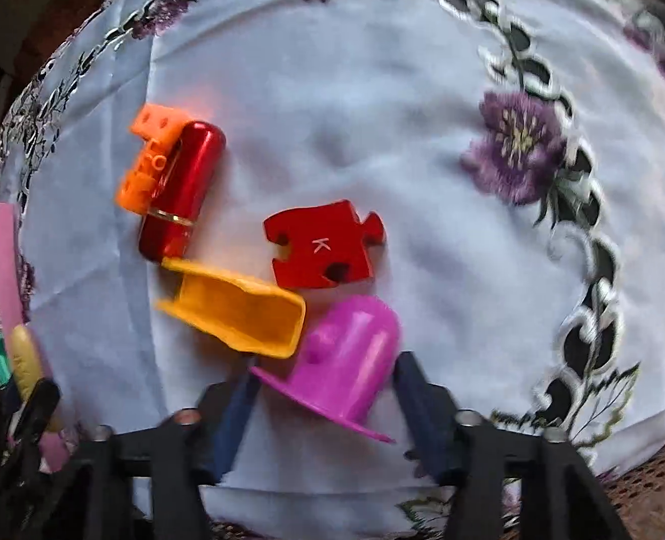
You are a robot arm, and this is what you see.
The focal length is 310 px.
3D distance between the spot at pixel (206,273) and the spot at pixel (468,331):
0.111 metres
3D distance between the spot at pixel (495,306) and the spot at pixel (86,358):
0.256 metres
3D distance between the spot at pixel (181,82) and the spot at pixel (362,41):
0.113 metres
distance camera to the spot at pixel (86,358):
0.165 metres
the spot at pixel (468,331) distance to camera:
0.117 metres
the spot at pixel (495,306) camera range:
0.115 metres
estimated depth of the spot at pixel (406,125):
0.125 metres
measured depth of the spot at pixel (206,273):
0.121 metres
